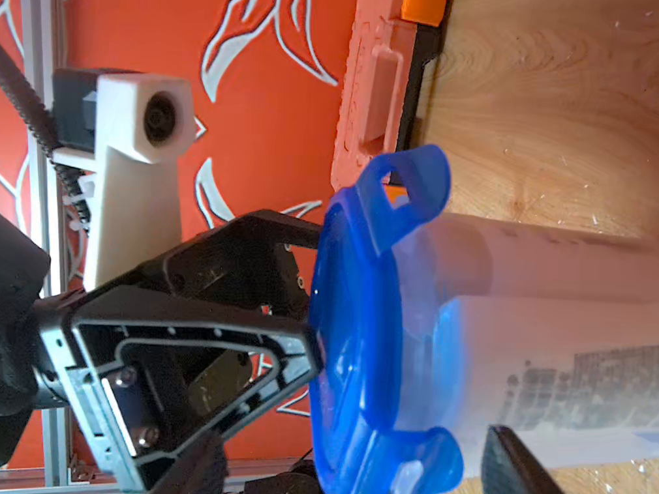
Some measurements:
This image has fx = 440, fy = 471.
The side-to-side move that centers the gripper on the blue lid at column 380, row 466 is 0.2 inches to the right.
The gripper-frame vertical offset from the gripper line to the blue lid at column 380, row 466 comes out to 0.6 inches down.
